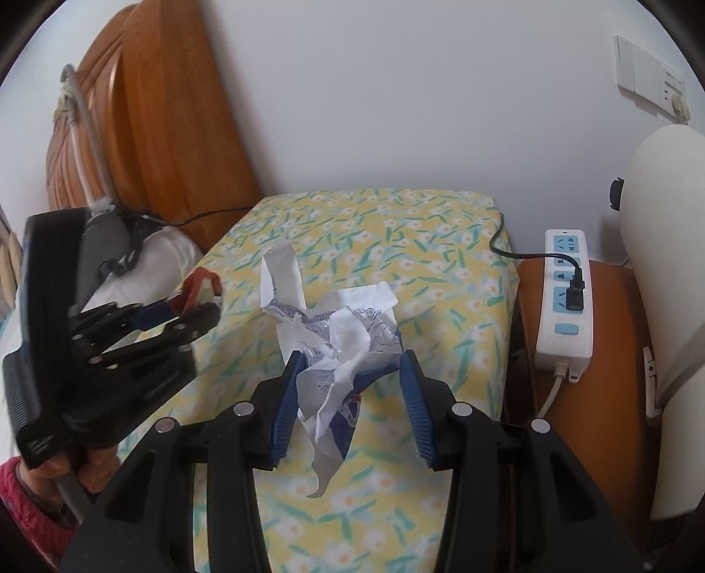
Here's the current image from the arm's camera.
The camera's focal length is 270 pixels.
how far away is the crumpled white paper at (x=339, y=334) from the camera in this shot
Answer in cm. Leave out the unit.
12.4

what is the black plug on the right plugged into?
the white power strip

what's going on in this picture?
a gripper is holding a crumpled piece of paper over a yellow floral surface, with another gripper held by a hand on the left.

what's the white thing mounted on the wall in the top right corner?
a wall socket or switch panel

